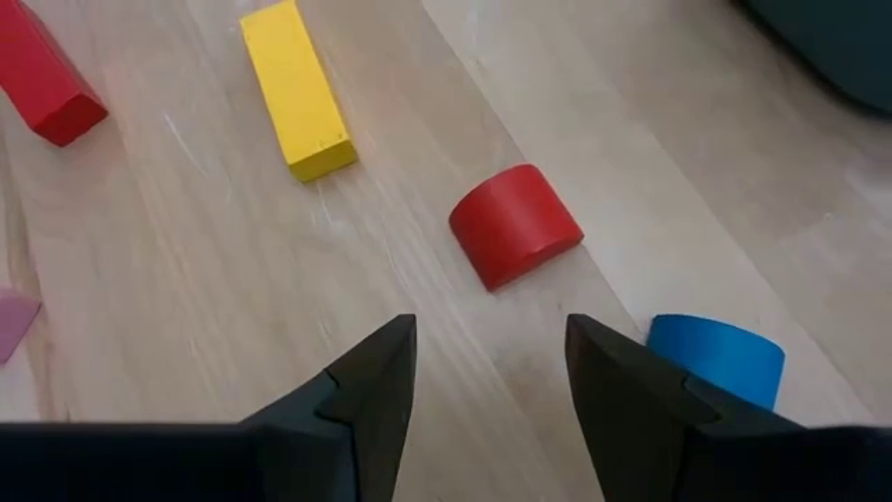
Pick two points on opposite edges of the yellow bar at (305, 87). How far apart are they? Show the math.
Physical size: about 2.5 cm
Edges: (266, 102), (327, 79)
Apparent size = sqrt((327 - 266)^2 + (102 - 79)^2) = 65 px
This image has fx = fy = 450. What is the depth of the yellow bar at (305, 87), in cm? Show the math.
Depth = focal length * physical size / apparent size = 450 * 2.5 / 65 = 17.3 cm
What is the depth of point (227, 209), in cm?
17.4
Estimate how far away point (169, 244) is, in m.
0.172
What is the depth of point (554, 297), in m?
0.154
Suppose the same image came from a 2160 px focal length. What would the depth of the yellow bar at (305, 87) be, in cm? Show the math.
Depth = focal length * physical size / apparent size = 2160 * 2.5 / 65 = 83.1 cm
